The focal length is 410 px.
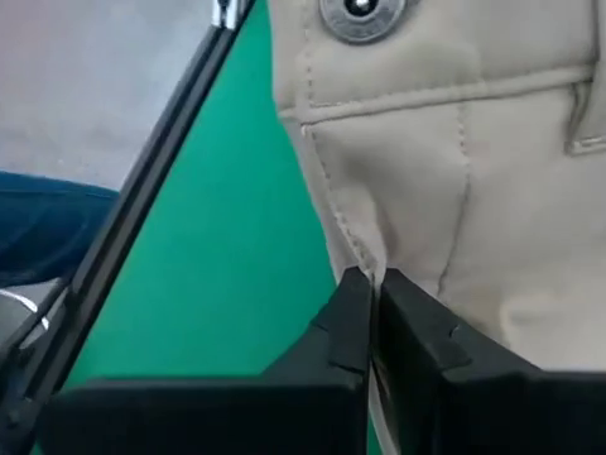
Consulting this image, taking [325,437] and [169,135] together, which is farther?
[169,135]

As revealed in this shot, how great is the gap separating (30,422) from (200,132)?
0.20 metres

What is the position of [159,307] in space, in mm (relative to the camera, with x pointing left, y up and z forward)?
(82, -46, 241)

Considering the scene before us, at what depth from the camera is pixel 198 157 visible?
279 mm

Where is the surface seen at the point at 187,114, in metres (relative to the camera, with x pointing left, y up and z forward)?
(0.081, 0.080, 0.294)

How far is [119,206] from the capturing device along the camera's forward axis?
0.27m

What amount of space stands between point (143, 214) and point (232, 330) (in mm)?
98

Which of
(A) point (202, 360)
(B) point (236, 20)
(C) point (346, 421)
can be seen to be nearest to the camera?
(C) point (346, 421)

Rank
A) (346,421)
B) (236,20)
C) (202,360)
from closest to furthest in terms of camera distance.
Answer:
(346,421), (202,360), (236,20)

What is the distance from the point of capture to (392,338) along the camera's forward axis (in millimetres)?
85

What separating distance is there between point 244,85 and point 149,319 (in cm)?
17.4

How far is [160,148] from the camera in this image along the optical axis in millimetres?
284

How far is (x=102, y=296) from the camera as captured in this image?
0.25 m

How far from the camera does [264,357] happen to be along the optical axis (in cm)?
22.5

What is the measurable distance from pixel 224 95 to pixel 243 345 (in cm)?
17.7

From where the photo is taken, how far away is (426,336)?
0.07 meters

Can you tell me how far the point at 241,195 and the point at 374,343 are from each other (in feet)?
0.61

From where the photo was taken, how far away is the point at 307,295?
0.24 metres

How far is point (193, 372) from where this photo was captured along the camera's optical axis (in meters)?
0.23

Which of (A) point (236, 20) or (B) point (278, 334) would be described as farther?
(A) point (236, 20)

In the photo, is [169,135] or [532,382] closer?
[532,382]

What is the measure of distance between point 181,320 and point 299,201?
9.9 cm

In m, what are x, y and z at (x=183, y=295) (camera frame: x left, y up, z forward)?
(0.069, -0.039, 0.243)
